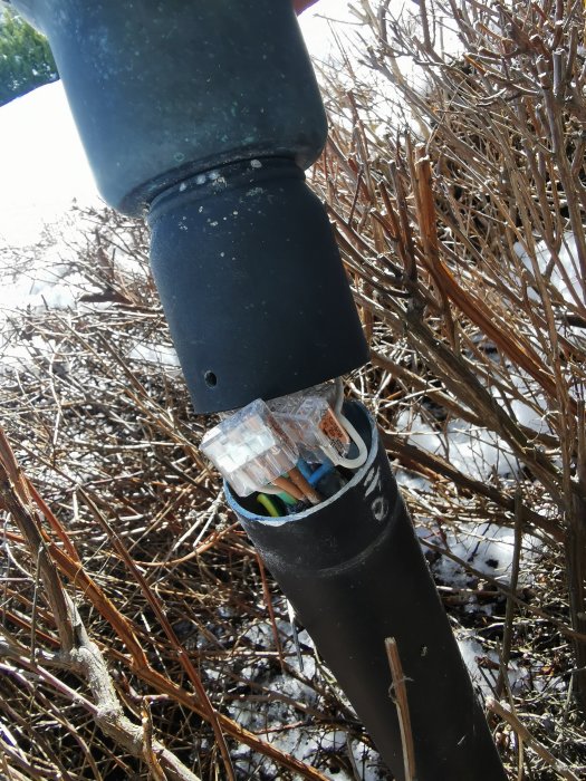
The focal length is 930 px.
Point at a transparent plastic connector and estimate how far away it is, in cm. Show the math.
Position in the image: (250, 449)
Edges: (205, 434), (295, 464)
Apparent size = √((295 − 205)² + (464 − 434)²) = 95 px
True size ≈ 3.3 cm
Depth = focal length × true size ÷ apparent size = 930 × 3.3 ÷ 95 = 32.3 cm
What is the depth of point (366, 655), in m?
0.372
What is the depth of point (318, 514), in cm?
33.8
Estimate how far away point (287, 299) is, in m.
0.328
